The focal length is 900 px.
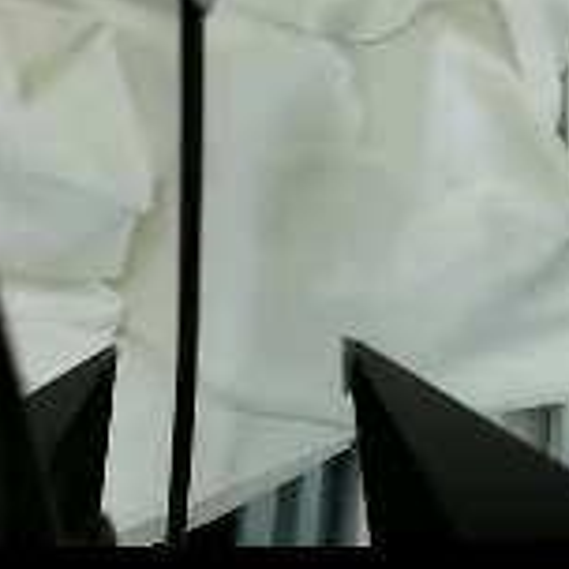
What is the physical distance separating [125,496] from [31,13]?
162 millimetres

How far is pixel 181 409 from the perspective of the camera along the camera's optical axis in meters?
0.301

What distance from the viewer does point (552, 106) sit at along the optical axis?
1.166ft

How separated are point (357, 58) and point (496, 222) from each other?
0.079 metres

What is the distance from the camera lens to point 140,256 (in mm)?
298

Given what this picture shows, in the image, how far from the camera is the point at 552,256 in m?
0.331

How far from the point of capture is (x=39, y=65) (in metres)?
0.288

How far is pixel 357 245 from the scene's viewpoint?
1.044 feet

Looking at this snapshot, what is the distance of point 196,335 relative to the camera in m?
0.301

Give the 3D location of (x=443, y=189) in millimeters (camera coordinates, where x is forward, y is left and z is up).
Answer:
(327, -57, 34)

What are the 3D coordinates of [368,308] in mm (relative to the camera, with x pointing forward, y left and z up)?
(312, -29, -8)

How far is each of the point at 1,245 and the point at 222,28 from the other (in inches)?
4.33

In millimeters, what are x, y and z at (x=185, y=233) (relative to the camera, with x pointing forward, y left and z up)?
(304, 34, 17)

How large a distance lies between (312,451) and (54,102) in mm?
148

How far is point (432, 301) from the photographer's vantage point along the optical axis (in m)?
0.317

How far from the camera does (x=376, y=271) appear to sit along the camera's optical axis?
31.6 centimetres

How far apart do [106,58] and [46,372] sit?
107 mm
